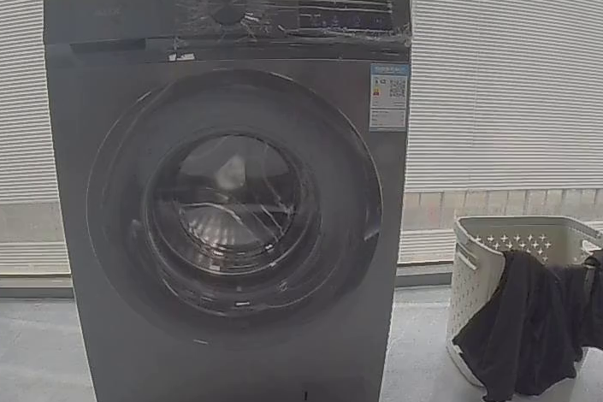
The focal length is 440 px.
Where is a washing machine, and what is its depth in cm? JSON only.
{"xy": [227, 121], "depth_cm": 67.9}
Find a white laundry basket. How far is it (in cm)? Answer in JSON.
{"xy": [558, 240], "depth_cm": 102.9}
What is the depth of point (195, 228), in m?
0.759
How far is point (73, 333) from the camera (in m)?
1.208
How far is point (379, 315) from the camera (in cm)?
79.5
